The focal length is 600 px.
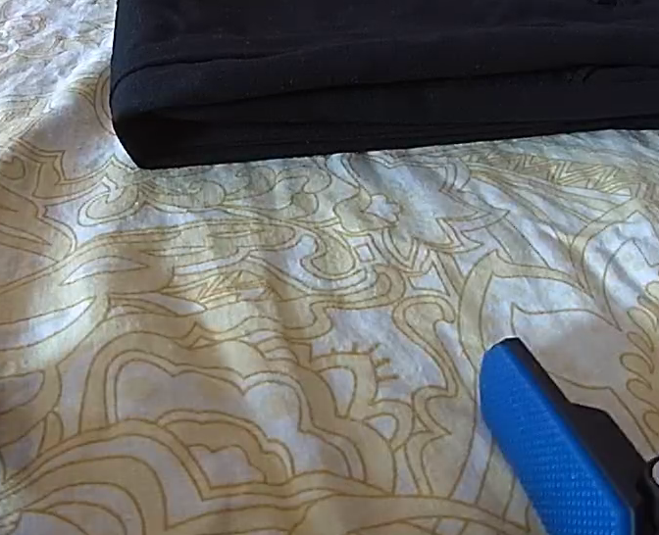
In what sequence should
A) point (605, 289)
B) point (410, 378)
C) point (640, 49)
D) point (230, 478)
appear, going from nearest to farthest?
point (230, 478)
point (410, 378)
point (605, 289)
point (640, 49)

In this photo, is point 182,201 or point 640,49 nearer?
point 182,201

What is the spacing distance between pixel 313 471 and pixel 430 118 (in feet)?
0.394

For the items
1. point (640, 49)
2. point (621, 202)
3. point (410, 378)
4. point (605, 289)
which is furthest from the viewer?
point (640, 49)

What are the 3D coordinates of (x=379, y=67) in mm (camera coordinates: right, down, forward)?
(16, -59, 171)

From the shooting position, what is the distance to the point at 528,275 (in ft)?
0.492

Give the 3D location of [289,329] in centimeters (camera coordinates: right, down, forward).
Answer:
(-0.8, 1.3, 13.0)

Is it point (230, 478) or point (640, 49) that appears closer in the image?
point (230, 478)

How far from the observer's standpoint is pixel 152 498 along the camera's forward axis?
0.096 meters

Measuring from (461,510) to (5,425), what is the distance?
86 mm

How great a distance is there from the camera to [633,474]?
0.256 ft

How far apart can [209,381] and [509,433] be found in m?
0.059

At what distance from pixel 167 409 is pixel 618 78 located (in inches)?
7.43

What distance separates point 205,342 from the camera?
0.124 m

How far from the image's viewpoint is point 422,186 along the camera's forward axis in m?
0.175

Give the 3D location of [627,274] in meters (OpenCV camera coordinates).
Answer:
(0.082, 0.004, 0.151)

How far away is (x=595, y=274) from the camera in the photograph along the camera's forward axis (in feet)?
0.495

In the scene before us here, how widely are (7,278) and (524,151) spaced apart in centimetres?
16.5

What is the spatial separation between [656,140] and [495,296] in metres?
0.128

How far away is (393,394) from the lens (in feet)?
0.397

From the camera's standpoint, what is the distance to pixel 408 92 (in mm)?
179

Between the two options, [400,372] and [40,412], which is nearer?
[40,412]

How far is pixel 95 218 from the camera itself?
0.150 metres
